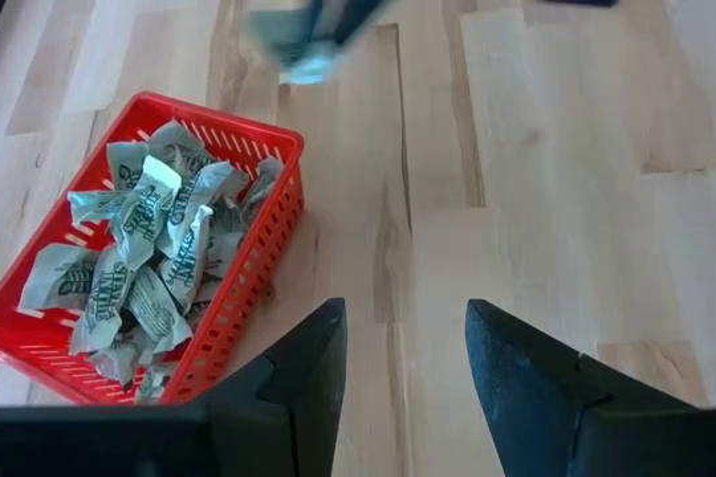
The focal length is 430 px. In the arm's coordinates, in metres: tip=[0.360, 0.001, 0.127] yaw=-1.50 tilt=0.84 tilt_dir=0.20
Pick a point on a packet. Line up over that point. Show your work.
Packet: at (60, 282)
Spot straight below the gripper: (423, 389)
Error right in the image ≈ -0.174 m
Error up in the image ≈ 0.046 m
Image right, in the arm's axes = (cos(yaw), sin(yaw)) = (cos(-1.50), sin(-1.50)) = (0.071, -0.997)
Image up, in the arm's axes = (-sin(yaw), cos(yaw)) = (0.997, 0.071)
Move = error right × image right + error up × image up = -0.174 × (0.071, -0.997) + 0.046 × (0.997, 0.071) = (0.034, 0.177) m
Goal = tip + move = (0.360, 0.001) + (0.034, 0.177) = (0.394, 0.178) m
Distance to move = √(0.034² + 0.177²) = 0.180 m
Already lined up (within 0.02 m)? 0.180 ≥ 0.02, so no
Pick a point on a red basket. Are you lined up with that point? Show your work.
Red basket: at (21, 335)
Spot straight below the gripper: (423, 389)
Error right in the image ≈ -0.194 m
Error up in the image ≈ 0.023 m
Image right, in the arm's axes = (cos(yaw), sin(yaw)) = (cos(-1.50), sin(-1.50)) = (0.071, -0.997)
Image up, in the arm's axes = (-sin(yaw), cos(yaw)) = (0.997, 0.071)
Move = error right × image right + error up × image up = -0.194 × (0.071, -0.997) + 0.023 × (0.997, 0.071) = (0.009, 0.195) m
Goal = tip + move = (0.360, 0.001) + (0.009, 0.195) = (0.369, 0.196) m
Distance to move = √(0.009² + 0.195²) = 0.195 m
Lined up (within 0.02 m)? 0.195 ≥ 0.02, so no
